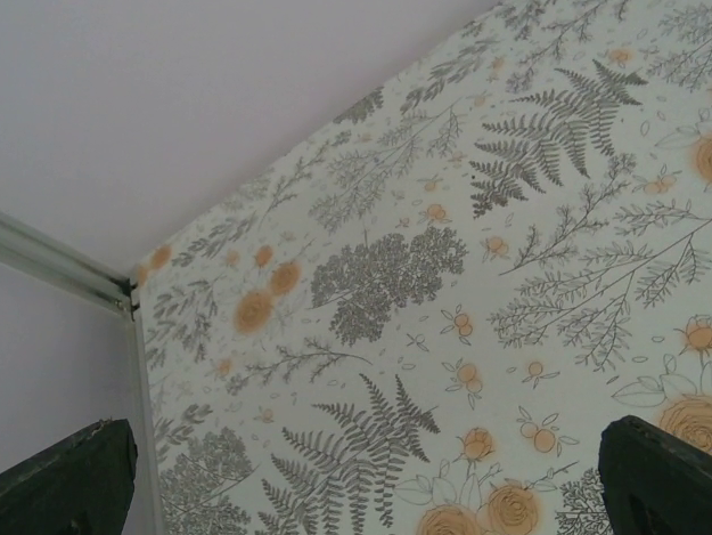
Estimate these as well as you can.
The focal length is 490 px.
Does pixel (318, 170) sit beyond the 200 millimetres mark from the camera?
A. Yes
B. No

A

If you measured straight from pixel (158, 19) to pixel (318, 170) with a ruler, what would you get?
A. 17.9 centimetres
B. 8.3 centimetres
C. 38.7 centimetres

A

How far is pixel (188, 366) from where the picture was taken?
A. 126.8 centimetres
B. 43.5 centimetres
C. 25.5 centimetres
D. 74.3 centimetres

B

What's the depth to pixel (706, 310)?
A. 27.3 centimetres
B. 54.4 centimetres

A

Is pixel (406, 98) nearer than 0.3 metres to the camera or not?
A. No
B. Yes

A

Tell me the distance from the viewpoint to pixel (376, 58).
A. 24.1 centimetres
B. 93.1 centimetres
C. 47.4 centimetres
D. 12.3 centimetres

C

